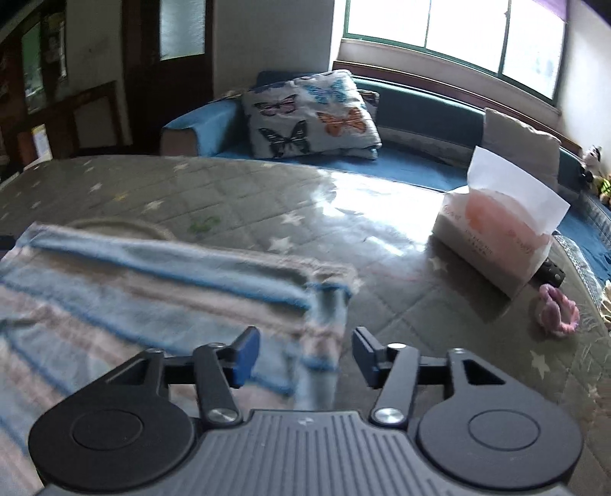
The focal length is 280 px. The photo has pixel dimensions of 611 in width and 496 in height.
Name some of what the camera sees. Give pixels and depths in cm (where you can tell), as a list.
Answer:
- pink scrunchie (557,313)
- tissue box (496,244): 23.0 cm

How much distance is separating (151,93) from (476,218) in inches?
102.11

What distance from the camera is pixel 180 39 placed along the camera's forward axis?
1.635m

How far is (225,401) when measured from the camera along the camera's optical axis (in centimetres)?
6.3

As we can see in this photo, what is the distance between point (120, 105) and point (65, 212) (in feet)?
7.427

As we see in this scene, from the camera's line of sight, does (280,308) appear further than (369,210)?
No

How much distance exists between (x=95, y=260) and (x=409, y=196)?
39.1 centimetres

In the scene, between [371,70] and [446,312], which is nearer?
[446,312]

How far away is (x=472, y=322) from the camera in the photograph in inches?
8.27

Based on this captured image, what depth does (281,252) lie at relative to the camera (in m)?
0.261

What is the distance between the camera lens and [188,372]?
0.084 metres

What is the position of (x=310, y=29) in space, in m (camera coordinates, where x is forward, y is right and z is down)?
(1.291, 0.031, -1.439)

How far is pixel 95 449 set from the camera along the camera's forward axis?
0.124 ft

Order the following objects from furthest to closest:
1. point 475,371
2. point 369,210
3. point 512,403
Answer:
point 369,210 > point 475,371 > point 512,403

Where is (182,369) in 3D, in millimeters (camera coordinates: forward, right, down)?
(83, -41, 35)

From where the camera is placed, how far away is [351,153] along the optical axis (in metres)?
1.298

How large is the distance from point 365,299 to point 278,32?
6.090 ft

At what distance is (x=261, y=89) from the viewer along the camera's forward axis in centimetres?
129.4
